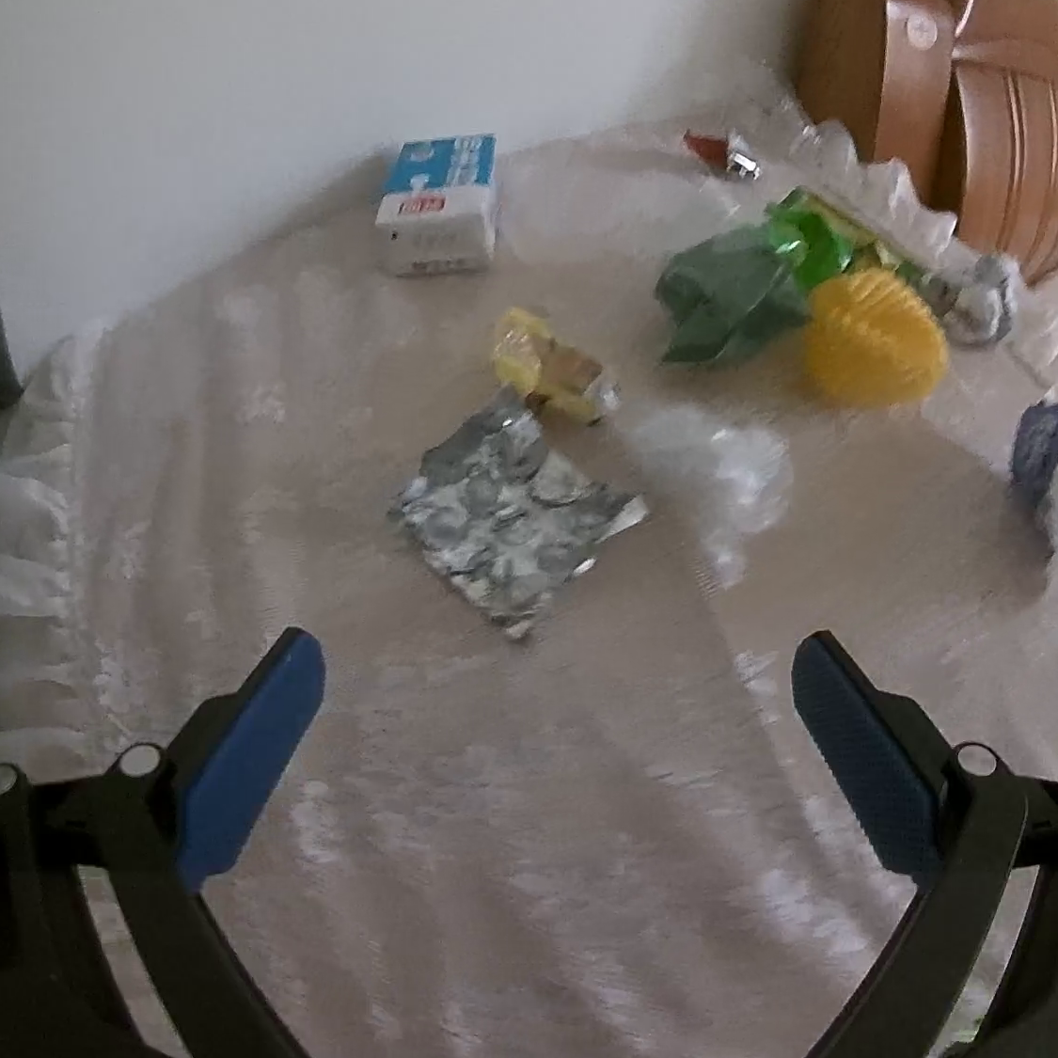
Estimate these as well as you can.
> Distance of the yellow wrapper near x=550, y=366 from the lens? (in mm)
approx. 248 mm
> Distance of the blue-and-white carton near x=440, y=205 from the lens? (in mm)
approx. 287 mm
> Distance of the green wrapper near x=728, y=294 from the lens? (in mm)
approx. 243 mm
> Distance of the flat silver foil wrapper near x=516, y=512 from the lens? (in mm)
approx. 236 mm
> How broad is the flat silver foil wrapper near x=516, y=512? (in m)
approx. 0.07 m
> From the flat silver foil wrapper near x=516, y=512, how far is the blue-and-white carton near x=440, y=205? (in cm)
approx. 18 cm
